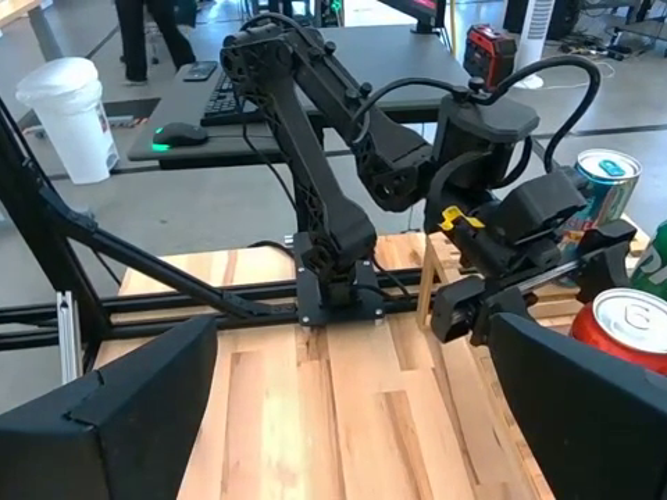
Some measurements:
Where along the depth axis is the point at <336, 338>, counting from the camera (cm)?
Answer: approximately 64.5 cm
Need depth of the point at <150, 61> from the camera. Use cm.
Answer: approximately 395.6 cm
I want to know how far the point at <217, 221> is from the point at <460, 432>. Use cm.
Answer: approximately 182.0 cm
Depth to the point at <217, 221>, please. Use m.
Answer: approximately 2.172 m
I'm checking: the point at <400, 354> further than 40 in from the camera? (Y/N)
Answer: N
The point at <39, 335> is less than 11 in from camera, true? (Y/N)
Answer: N
